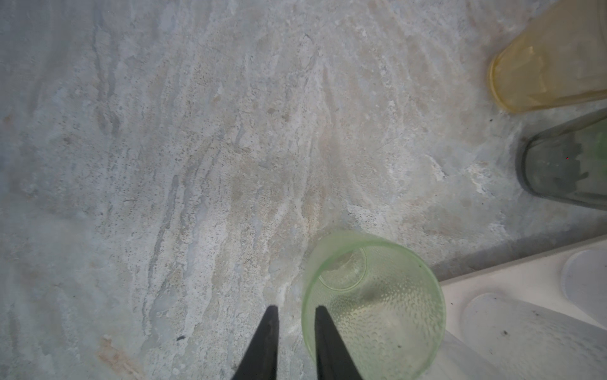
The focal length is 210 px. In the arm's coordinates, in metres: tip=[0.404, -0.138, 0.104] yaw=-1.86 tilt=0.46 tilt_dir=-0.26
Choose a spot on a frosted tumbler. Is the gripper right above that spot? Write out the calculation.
Frosted tumbler: at (359, 297)
Going straight down, the gripper lands at: (298, 256)
Offset right in the image: about 0.050 m
Offset up in the image: about -0.029 m
Image right, in the arm's axes = (cos(yaw), sin(yaw)) = (cos(-1.86), sin(-1.86)) = (-0.285, -0.958)
Image up, in the arm's axes = (-sin(yaw), cos(yaw)) = (0.958, -0.285)
Move = offset right * image right + offset up * image up = 0.050 * (-0.285, -0.958) + (-0.029) * (0.958, -0.285) = (-0.042, -0.040) m
Target = tip + move = (0.404, -0.138) + (-0.042, -0.040) = (0.362, -0.178) m
Length of the move = sqrt((-0.042)^2 + (-0.040)^2) = 0.058 m
Lined up (within 0.02 m)? 0.058 >= 0.02, so no
